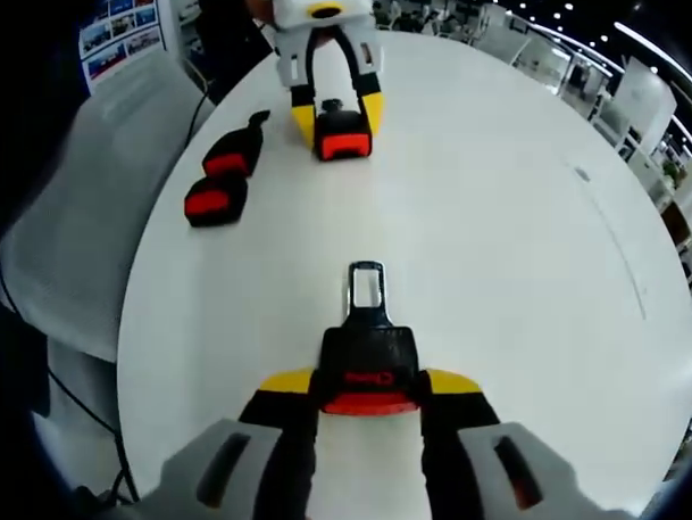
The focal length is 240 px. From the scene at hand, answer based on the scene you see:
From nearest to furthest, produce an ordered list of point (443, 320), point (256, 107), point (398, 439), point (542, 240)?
point (398, 439)
point (443, 320)
point (542, 240)
point (256, 107)

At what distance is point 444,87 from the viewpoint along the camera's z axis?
0.35m

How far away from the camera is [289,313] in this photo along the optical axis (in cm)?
14.6

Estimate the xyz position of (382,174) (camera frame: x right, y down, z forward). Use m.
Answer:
(0.032, -0.077, 0.206)

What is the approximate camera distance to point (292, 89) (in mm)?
179

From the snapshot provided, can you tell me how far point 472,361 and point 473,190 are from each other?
0.15 metres

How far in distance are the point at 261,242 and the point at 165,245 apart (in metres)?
0.11

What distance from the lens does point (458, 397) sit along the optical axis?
7.4 cm

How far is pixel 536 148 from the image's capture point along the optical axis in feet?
0.82

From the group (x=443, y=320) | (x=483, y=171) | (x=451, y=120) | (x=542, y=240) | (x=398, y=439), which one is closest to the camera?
(x=398, y=439)

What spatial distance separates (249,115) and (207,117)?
0.12 m

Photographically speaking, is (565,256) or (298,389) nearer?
(298,389)

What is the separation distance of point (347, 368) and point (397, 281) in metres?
0.07

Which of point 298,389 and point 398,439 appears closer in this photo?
point 298,389

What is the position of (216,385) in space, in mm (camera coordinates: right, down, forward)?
(-84, 79, 122)

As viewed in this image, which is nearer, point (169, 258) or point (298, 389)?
point (298, 389)

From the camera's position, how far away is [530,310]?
13.8 cm

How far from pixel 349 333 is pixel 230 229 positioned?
5.10 inches

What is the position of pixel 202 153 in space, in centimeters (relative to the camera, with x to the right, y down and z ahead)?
(-18.6, -13.8, 24.9)

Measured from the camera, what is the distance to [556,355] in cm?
11.7

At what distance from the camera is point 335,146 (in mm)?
196

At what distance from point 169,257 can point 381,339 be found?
187 mm

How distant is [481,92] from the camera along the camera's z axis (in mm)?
353
